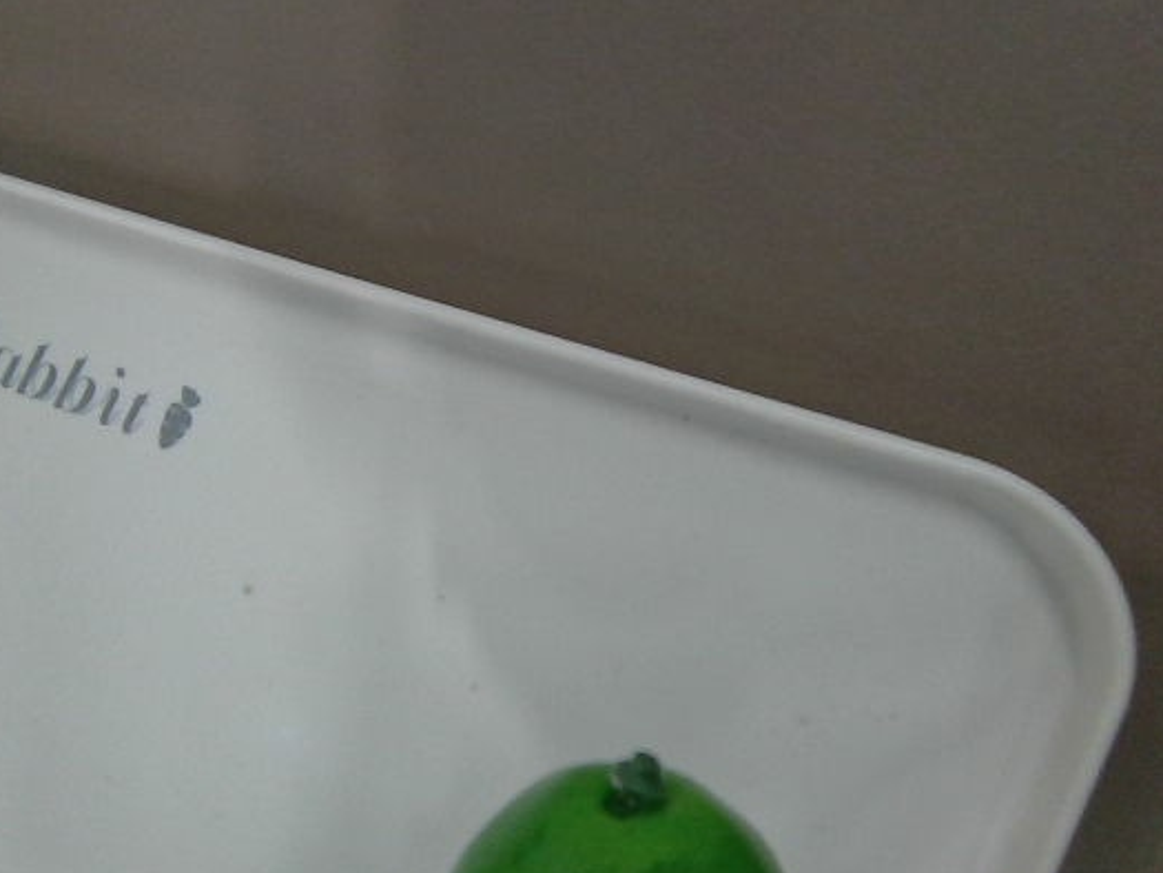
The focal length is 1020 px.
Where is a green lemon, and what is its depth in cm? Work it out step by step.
Pixel: (621, 847)
Endpoints: (472, 844), (763, 844)
Apparent size = 763 - 472 = 291 px
Physical size: about 3.9 cm
Depth = focal length * physical size / apparent size = 1020 * 3.9 / 291 = 13.7 cm
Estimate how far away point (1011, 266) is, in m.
0.17
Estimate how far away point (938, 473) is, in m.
0.18
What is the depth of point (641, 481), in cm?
20.1
